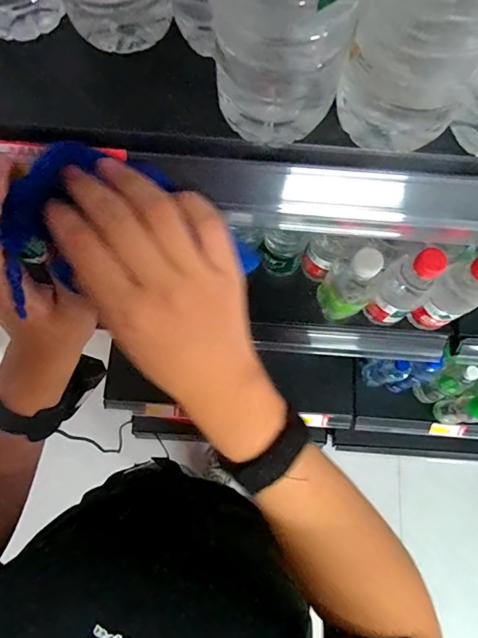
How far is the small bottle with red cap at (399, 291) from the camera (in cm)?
53.8
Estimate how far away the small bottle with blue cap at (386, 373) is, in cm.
104.6
